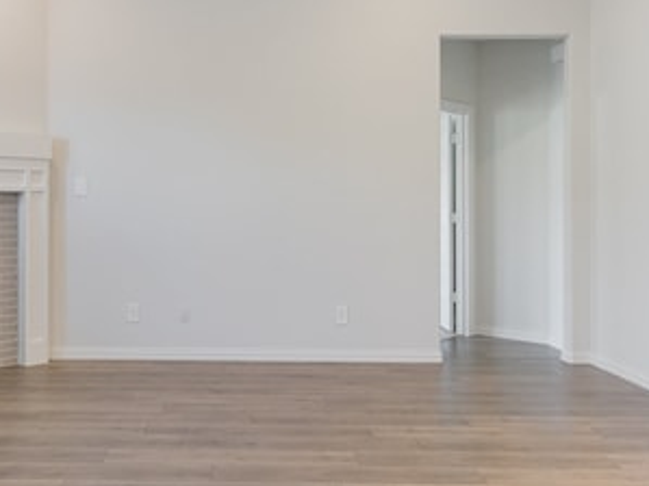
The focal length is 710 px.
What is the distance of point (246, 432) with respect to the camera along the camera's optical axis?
340cm

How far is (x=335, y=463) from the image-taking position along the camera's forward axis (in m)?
3.06

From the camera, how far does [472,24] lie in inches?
198

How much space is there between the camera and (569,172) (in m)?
5.19

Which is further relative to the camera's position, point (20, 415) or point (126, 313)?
point (126, 313)

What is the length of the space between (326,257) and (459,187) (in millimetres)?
1754

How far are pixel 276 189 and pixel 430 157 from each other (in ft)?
3.57

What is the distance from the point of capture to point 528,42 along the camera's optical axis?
19.3ft

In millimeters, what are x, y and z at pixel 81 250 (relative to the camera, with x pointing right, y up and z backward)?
(-1713, -55, -4796)

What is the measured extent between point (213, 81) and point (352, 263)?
5.27ft

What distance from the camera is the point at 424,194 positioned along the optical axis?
5.05 m

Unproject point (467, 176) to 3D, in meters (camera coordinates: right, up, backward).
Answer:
(1.17, 0.57, -6.15)

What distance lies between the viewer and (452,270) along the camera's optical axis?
20.7 feet

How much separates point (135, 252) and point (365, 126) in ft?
6.03

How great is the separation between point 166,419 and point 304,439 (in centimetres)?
73

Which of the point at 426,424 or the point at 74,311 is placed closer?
the point at 426,424

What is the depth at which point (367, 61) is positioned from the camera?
4960mm

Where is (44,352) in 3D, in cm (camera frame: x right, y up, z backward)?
(-192, -75, -468)

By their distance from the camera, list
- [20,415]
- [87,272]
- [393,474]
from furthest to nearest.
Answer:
[87,272]
[20,415]
[393,474]

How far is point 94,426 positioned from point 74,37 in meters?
2.76

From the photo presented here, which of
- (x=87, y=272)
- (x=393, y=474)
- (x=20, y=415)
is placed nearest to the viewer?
(x=393, y=474)

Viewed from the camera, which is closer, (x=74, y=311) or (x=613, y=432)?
(x=613, y=432)

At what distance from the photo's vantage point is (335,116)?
16.3 feet
